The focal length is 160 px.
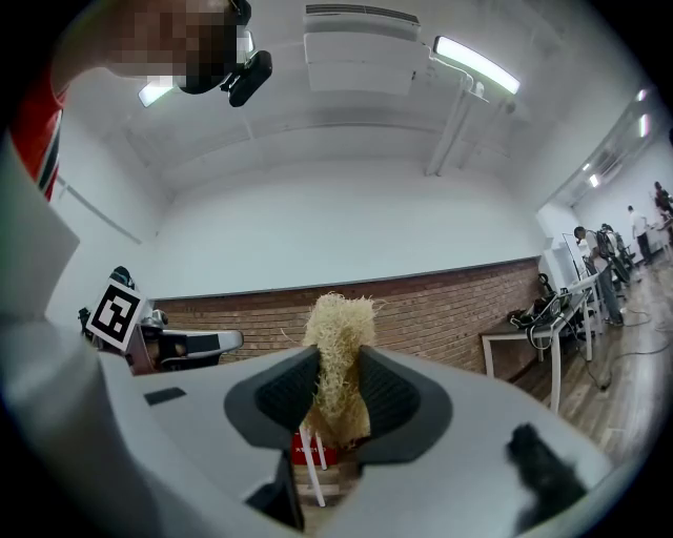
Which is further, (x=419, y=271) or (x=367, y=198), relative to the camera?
(x=367, y=198)

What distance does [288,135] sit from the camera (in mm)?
1512

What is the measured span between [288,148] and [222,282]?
175.4 centimetres

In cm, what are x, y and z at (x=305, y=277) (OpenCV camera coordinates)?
(-28.9, 7.1, 131.8)

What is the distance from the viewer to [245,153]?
1592 millimetres

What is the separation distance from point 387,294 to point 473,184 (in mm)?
2285

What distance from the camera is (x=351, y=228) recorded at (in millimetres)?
1497

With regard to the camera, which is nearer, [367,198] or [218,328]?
[218,328]

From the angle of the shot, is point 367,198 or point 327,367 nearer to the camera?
point 327,367

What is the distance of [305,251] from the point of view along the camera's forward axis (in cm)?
140.4

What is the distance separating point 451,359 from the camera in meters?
1.172

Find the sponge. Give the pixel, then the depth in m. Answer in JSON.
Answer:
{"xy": [339, 363], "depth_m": 0.104}

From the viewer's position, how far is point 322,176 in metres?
1.775

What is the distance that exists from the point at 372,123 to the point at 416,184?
92.8cm

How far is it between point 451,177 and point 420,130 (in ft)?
2.661

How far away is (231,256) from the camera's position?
4.536ft

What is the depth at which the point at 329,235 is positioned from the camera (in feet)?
4.810

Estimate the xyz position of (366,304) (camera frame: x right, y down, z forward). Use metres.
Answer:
(0.021, 0.027, 0.121)
